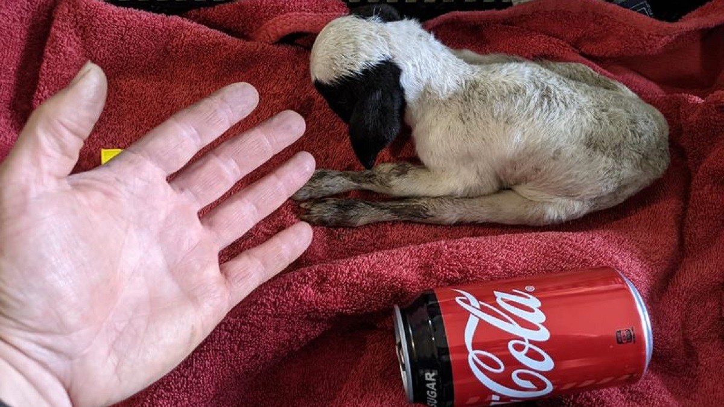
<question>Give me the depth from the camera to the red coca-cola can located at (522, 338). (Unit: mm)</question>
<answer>528 millimetres.</answer>
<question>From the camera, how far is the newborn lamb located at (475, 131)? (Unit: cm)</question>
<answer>63.8 centimetres.</answer>
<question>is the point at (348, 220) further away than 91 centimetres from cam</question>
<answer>Nope.</answer>
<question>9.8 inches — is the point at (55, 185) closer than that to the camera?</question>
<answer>Nope.</answer>
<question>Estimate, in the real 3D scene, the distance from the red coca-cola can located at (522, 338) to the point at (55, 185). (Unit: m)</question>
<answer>0.228 metres.</answer>
